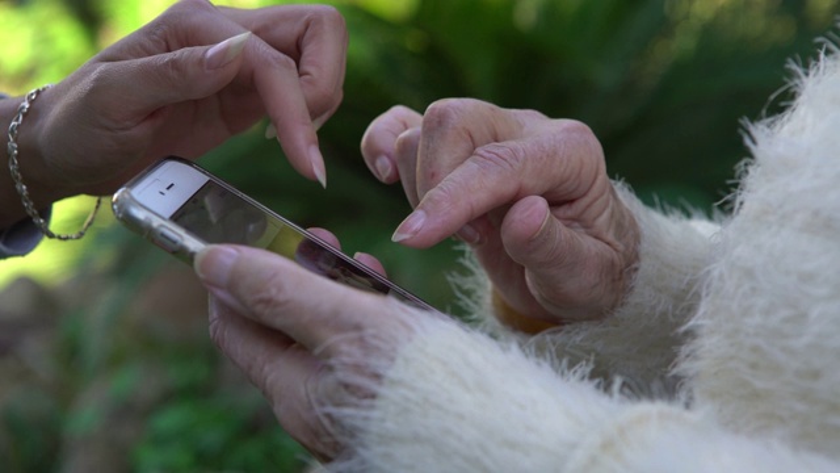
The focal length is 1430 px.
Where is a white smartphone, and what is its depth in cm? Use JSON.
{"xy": [230, 220], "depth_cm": 50.6}
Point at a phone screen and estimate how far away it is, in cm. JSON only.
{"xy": [264, 233], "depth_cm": 51.3}
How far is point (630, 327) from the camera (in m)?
0.552
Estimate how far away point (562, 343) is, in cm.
55.1
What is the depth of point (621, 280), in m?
0.557
